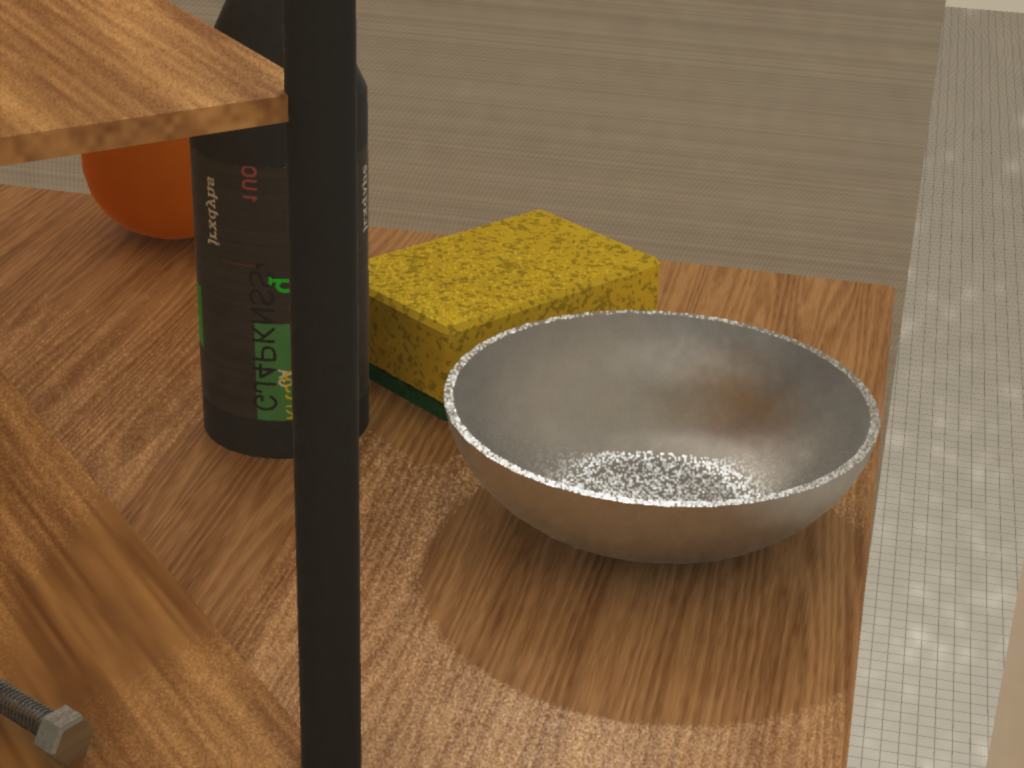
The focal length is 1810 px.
How far is the sponge seen at x=490, y=294 located from the spot at x=532, y=251? -> 2 in or so.
How far is the bowl seen at x=660, y=432 located from the spot at x=693, y=278? -> 6 in or so.
How far is the spot at x=57, y=147 located from the spot at x=274, y=87? -> 2 in or so.
How far is the spot at x=427, y=236 located from the spot at x=170, y=105? -> 18 in or so.
Which of these is closer to the viewer: the spot at x=57, y=147 or the sponge seen at x=490, y=294? -> The closer one is the spot at x=57, y=147.
